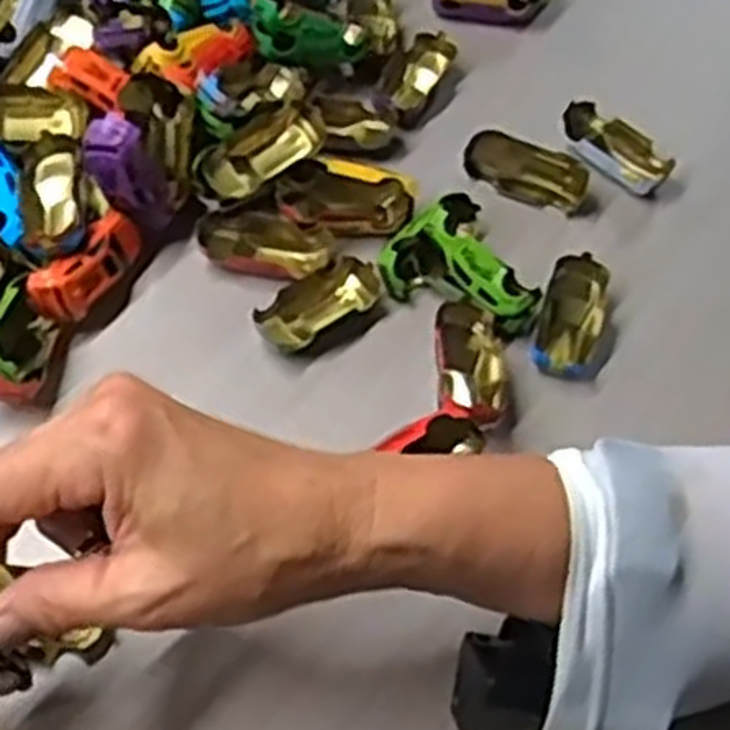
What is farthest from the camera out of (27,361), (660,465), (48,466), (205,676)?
(27,361)

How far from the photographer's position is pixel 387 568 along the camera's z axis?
33.9cm

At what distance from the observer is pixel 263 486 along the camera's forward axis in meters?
0.328

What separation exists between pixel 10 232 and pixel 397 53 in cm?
24.3

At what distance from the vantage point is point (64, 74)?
54.5cm

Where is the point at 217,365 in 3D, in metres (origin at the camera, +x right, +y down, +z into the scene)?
(-0.069, 0.000, 0.516)

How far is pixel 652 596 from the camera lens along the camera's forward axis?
0.362 metres

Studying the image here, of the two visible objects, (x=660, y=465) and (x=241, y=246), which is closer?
(x=660, y=465)

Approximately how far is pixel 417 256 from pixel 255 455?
227mm

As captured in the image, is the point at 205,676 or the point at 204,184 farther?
the point at 204,184

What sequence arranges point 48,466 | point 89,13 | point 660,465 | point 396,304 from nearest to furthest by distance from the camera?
1. point 48,466
2. point 660,465
3. point 396,304
4. point 89,13

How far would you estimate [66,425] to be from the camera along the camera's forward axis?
12.58 inches

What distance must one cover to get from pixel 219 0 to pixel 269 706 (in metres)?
0.367

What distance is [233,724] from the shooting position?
16.45 inches

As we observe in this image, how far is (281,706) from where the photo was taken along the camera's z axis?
0.421 meters

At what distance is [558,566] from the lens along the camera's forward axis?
0.359 meters

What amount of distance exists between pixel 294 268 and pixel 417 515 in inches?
9.22

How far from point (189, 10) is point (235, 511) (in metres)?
0.359

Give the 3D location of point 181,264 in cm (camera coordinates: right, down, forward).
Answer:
(-9.0, -4.9, 53.6)

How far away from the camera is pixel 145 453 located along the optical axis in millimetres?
316

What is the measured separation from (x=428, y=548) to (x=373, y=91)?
349 millimetres

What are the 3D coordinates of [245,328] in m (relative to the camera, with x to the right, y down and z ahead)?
(-0.057, -0.017, 0.520)

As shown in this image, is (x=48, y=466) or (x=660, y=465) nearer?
(x=48, y=466)
